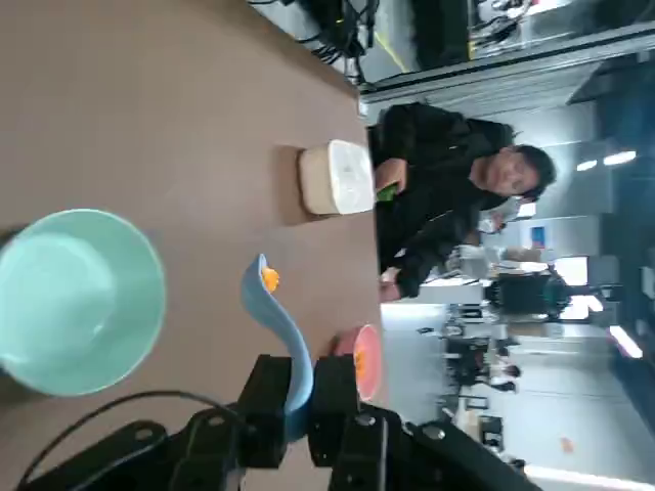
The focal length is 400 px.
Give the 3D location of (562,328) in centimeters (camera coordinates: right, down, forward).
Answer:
(134.6, 46.0, 228.3)

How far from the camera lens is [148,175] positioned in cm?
36.3

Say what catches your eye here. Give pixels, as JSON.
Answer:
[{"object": "blue spoon", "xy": [278, 325]}]

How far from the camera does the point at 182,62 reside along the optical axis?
0.410 metres

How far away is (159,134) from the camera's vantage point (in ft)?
1.239

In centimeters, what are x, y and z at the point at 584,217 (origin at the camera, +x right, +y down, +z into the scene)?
(353.8, -45.2, 546.6)

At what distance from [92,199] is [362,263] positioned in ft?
2.123

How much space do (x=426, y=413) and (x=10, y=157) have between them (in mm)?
5478

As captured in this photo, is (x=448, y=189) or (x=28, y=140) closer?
(x=28, y=140)

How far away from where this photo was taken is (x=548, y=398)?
5816mm

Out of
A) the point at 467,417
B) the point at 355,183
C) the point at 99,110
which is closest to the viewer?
the point at 99,110

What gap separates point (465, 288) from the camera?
2.505 m

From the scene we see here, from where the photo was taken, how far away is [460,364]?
6199 millimetres

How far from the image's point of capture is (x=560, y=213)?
5558 millimetres

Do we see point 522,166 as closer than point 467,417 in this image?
Yes

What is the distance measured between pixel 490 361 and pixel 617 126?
3.811 metres

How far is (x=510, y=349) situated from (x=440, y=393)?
1.464 metres

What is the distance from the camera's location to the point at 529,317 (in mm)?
2356
